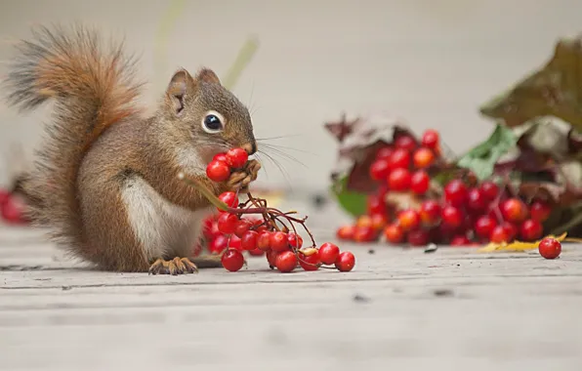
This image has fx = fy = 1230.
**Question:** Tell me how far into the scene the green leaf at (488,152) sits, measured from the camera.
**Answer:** 56.0cm

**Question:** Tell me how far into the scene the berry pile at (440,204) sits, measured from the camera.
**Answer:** 59.4cm

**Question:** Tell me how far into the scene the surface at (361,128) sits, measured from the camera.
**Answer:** 62.4cm

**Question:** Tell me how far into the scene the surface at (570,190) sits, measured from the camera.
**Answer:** 55.5cm

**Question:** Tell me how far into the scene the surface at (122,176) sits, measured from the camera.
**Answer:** 48.9cm

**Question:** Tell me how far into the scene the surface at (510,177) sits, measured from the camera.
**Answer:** 58.0cm

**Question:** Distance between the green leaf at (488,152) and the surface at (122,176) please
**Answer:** 17.3cm

